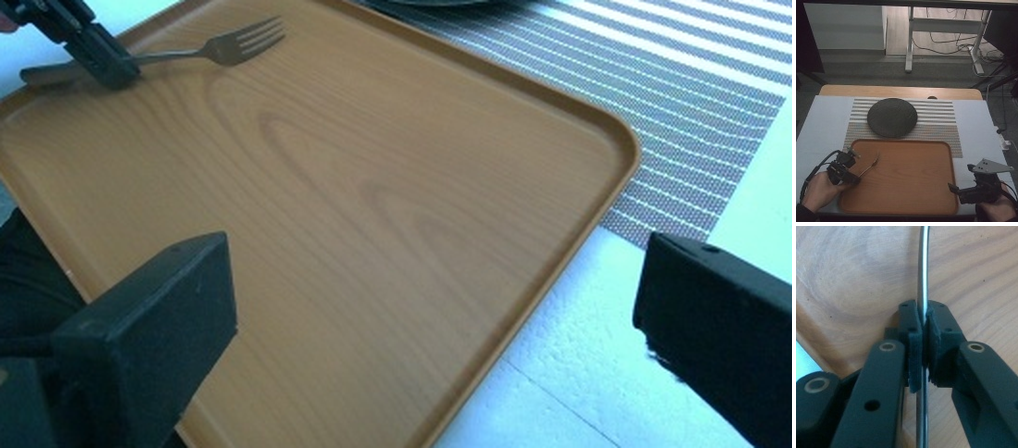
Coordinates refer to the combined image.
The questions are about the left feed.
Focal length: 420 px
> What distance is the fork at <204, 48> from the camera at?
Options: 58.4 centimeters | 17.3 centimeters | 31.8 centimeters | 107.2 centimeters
31.8 centimeters
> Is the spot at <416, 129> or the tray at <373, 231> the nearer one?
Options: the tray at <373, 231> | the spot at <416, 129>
the tray at <373, 231>
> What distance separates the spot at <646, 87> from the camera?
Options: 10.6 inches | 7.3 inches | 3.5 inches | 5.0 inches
10.6 inches
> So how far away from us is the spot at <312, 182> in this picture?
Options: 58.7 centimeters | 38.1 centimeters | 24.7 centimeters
24.7 centimeters
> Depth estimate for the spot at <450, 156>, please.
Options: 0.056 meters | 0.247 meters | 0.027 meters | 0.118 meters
0.247 meters
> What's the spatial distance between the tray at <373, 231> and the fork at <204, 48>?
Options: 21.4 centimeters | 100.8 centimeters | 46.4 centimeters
21.4 centimeters
